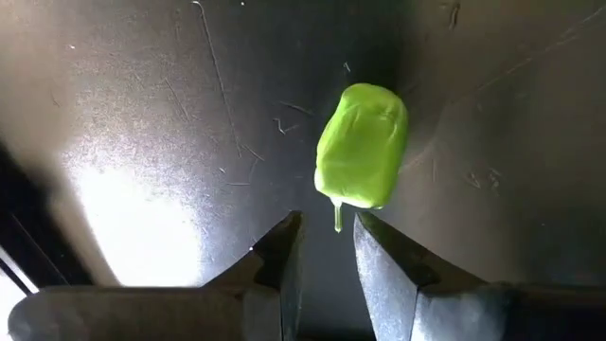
What gripper opening do I need for the green pepper located at 363,140 in cm? Digits only.
Answer: 2.6
